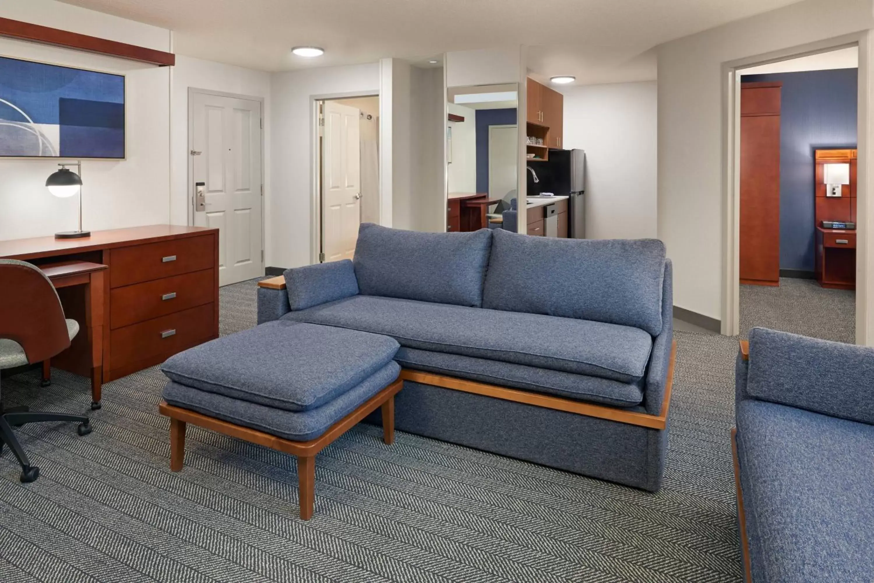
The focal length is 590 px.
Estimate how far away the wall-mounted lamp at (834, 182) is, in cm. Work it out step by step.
Opposite edges: (836, 162), (836, 197)
Physical size ≈ 35.1 cm
Apparent size = 197 - 162 = 35 px
Distance from the camera = focal length · physical size / apparent size = 590 · 35.1 / 35 = 591.7 cm
